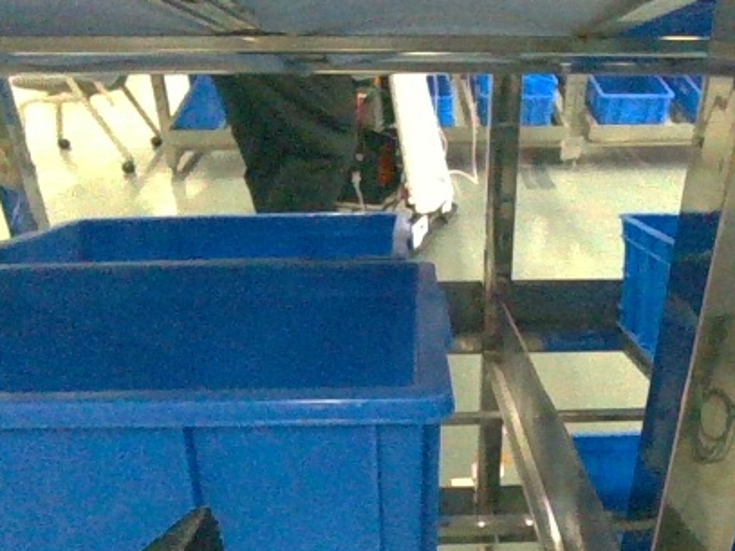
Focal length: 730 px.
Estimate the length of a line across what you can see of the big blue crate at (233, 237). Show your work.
Physical size ≈ 48.1 cm
Endpoints: (7, 241), (406, 235)
Apparent size = √((406 − 7)² + (241 − 235)²) = 399 px
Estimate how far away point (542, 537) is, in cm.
64.4
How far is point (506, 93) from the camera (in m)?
0.946
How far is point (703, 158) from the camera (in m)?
0.258
